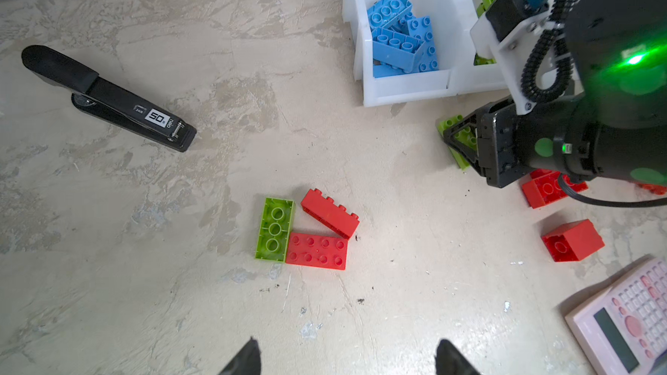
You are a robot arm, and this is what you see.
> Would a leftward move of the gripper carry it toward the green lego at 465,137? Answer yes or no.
no
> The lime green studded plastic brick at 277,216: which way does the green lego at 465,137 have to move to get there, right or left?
left
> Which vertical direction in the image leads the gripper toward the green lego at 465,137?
up
